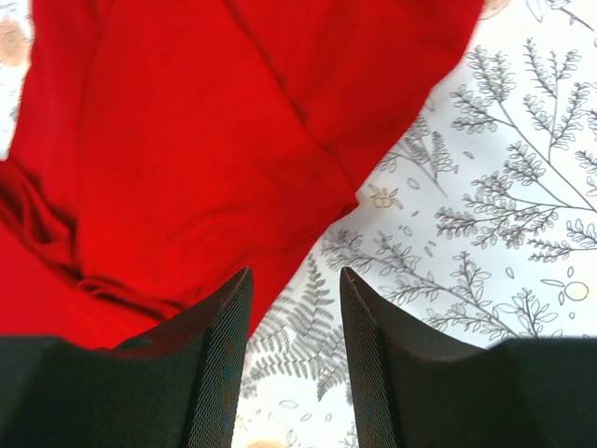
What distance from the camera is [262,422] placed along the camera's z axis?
0.242m

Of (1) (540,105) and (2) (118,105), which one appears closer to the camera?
(1) (540,105)

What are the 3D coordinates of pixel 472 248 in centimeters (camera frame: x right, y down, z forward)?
(8.3, 1.0, 17.4)

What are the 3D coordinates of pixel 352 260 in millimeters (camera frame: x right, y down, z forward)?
(28, 17, 195)

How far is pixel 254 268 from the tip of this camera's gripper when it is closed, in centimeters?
5.8

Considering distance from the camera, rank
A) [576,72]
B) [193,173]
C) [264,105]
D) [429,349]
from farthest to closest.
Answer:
[193,173]
[264,105]
[576,72]
[429,349]

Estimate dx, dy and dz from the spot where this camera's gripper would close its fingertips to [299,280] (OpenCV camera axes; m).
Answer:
(0.002, 0.011, 0.059)

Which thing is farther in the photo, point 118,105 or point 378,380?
point 118,105

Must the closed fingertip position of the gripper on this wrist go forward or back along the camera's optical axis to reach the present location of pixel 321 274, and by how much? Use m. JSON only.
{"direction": "forward", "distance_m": 0.054}

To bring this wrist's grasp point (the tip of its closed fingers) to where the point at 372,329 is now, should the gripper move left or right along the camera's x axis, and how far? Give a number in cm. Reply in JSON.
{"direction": "right", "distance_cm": 1.8}

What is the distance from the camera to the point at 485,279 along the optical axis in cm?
17.5

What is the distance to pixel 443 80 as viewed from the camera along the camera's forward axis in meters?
0.161

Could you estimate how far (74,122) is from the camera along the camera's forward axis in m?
0.218

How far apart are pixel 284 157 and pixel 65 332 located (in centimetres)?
21.0

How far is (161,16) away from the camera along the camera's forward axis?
18.9 centimetres

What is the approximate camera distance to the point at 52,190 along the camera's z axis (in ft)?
0.776

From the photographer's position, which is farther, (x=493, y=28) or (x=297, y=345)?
(x=297, y=345)

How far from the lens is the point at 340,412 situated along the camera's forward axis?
21.9cm

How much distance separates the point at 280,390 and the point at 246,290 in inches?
5.13

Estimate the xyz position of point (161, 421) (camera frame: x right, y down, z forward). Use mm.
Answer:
(-22, 31, 59)

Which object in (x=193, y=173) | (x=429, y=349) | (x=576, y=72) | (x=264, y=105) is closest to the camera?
(x=429, y=349)

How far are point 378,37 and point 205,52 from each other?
0.286 ft

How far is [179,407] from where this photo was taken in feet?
0.201

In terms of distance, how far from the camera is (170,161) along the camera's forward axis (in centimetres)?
20.7

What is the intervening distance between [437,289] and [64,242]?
0.718 ft

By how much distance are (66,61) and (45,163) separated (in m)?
0.073

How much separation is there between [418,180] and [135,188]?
0.528 feet
